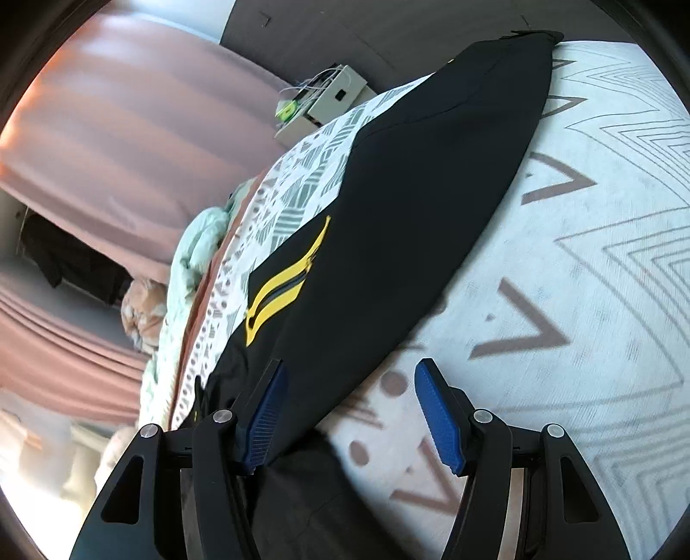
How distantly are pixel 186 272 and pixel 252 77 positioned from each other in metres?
1.085

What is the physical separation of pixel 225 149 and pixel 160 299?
2.700 ft

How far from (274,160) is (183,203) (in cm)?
50.7

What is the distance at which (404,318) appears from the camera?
128mm

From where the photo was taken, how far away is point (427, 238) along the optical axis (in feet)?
0.438

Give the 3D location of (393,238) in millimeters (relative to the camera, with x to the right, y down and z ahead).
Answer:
(26, -31, 146)

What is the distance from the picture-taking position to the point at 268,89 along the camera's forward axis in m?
1.068

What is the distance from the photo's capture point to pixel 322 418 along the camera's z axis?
139mm

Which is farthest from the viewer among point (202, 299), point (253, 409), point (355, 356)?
point (202, 299)

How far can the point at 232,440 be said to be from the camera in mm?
66

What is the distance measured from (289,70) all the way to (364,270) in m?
1.510

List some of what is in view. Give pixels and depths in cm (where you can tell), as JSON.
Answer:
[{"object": "yellow-trimmed zip", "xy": [280, 284]}, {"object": "socket box", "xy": [332, 95], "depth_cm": 93.3}, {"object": "black sleeve", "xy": [410, 194], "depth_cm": 14.8}]

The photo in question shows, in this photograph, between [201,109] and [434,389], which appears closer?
[434,389]

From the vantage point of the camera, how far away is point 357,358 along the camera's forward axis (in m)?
0.136

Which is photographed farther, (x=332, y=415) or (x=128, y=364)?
(x=128, y=364)

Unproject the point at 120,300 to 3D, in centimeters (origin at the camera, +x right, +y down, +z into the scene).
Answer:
(-149.9, 3.6, 131.7)

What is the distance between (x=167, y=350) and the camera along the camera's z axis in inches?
38.41

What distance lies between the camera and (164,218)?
1037mm
